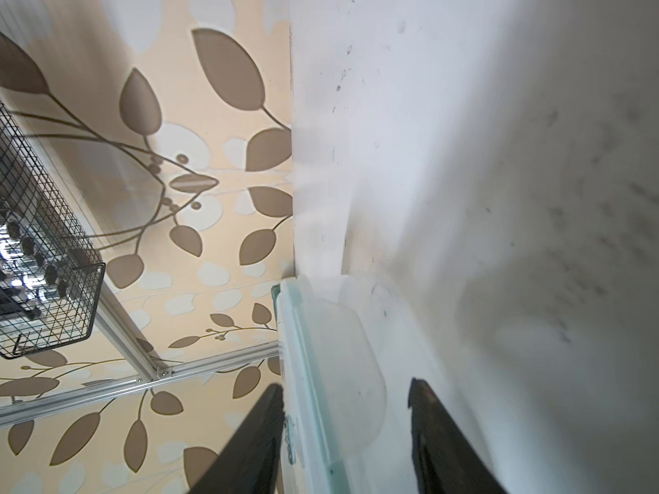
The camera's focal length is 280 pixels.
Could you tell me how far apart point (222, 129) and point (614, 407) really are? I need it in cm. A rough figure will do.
50

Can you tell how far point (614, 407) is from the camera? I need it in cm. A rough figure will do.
7

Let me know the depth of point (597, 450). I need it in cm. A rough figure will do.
7

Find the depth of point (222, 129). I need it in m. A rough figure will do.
0.45

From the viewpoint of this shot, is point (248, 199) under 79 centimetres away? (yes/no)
Yes

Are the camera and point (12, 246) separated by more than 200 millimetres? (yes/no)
Yes

